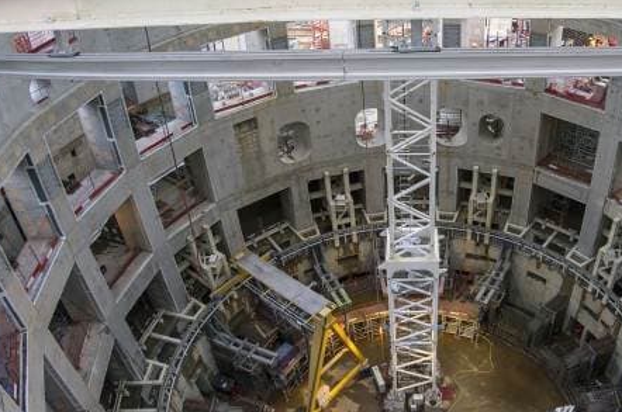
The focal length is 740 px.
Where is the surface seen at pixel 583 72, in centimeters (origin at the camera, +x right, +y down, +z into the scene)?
(241, -118, 624)

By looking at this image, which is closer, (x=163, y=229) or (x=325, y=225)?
(x=163, y=229)

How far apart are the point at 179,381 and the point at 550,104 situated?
36.7 feet

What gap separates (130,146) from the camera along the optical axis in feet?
53.6

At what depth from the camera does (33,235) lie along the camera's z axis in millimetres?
15505

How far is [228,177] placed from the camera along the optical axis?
1931 centimetres

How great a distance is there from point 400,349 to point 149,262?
606 cm

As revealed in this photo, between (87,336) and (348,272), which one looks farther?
(348,272)

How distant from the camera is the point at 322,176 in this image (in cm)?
2089

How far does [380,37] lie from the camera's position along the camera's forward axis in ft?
71.0

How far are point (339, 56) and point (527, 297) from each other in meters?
16.1

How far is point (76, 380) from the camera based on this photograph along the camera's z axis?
15.1m

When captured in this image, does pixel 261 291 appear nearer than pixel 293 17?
No

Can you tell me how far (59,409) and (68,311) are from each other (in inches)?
91.6

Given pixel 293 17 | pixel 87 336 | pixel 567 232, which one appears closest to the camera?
pixel 293 17

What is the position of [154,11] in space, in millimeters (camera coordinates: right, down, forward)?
(-1224, -1552, 5976)

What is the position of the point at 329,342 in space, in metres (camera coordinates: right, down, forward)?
(0.55, 3.32, 18.96)

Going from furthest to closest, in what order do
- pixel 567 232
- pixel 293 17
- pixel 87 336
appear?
pixel 567 232 → pixel 87 336 → pixel 293 17

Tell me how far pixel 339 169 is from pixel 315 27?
454cm

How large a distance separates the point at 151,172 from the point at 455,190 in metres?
8.67

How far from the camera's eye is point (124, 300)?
17218mm

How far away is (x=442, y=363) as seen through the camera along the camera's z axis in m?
19.5

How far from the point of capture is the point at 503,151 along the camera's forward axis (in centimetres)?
2018
